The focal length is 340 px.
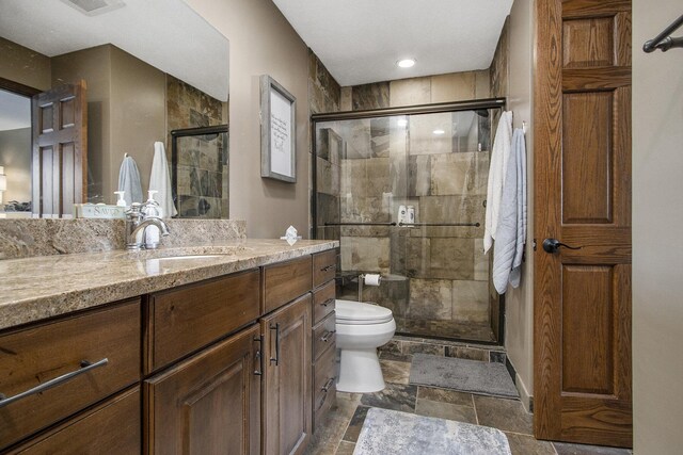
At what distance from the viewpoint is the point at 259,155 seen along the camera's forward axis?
6.90ft

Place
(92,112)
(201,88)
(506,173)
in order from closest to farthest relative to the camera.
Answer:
(92,112) < (201,88) < (506,173)

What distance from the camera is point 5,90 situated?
91 centimetres

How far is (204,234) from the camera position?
63.6 inches

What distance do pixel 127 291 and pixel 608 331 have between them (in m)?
1.99

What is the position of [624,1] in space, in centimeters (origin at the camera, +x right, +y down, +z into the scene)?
(134, -107, 160)

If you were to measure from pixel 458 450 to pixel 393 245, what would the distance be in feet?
6.50

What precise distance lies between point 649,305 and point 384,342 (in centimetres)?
149

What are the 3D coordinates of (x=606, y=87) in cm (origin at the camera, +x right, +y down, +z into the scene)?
(126, -66, 161)

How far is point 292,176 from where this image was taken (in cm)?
249

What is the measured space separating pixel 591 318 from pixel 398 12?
2.19 meters

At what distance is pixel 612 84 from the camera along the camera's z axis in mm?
1606

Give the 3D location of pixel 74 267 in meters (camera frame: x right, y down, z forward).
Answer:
(-0.61, 0.09, 0.78)

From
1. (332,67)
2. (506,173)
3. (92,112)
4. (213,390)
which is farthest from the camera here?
(332,67)

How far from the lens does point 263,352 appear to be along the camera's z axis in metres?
1.08

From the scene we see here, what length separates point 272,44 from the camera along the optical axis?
2.24 m

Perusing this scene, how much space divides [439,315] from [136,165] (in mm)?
2835

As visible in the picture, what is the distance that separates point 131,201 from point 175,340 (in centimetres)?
74

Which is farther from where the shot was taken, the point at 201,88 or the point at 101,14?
the point at 201,88

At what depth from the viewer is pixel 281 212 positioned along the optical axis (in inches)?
94.6

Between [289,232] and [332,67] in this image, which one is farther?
[332,67]

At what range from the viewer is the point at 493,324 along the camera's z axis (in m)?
2.83

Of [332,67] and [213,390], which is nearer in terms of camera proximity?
[213,390]
